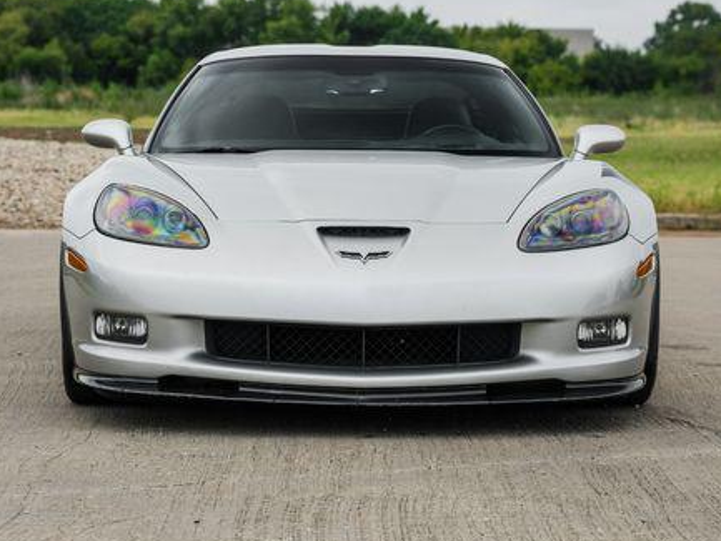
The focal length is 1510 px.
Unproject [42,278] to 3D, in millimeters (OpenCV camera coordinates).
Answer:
(-2034, 53, 9673)

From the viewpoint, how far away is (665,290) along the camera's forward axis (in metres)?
9.41

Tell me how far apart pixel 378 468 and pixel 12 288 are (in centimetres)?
502

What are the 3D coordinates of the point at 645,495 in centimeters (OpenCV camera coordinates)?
(80, 63, 425)

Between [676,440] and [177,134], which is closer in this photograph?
[676,440]

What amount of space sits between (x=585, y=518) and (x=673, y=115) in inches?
2429

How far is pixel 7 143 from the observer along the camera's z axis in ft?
86.7

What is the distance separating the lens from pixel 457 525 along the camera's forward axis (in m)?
3.91

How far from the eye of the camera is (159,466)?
15.0 ft

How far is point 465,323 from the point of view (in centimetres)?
486

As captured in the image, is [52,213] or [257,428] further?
[52,213]

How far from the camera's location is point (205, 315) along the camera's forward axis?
15.9ft

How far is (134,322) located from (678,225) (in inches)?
415

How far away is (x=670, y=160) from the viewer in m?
28.9

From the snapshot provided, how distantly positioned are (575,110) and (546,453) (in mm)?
65986

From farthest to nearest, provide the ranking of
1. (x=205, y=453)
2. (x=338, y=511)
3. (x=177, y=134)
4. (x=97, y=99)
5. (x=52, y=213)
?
(x=97, y=99)
(x=52, y=213)
(x=177, y=134)
(x=205, y=453)
(x=338, y=511)

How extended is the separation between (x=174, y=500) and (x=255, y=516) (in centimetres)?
29

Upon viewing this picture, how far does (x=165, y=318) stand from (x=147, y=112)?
4579cm

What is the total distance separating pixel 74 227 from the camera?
5280mm

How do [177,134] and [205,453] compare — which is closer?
[205,453]

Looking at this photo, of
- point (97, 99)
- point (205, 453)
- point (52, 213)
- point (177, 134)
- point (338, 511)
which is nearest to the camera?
point (338, 511)

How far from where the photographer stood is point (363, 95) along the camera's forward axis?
21.7 feet

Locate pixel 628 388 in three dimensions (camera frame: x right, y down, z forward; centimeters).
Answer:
(93, 41, 522)
